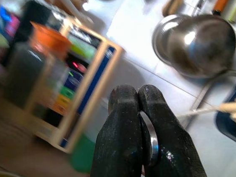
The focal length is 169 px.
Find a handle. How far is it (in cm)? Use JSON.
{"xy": [151, 139], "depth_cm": 6.0}
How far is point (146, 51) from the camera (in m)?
0.542
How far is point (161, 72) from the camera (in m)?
0.546
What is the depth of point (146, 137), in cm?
6.2
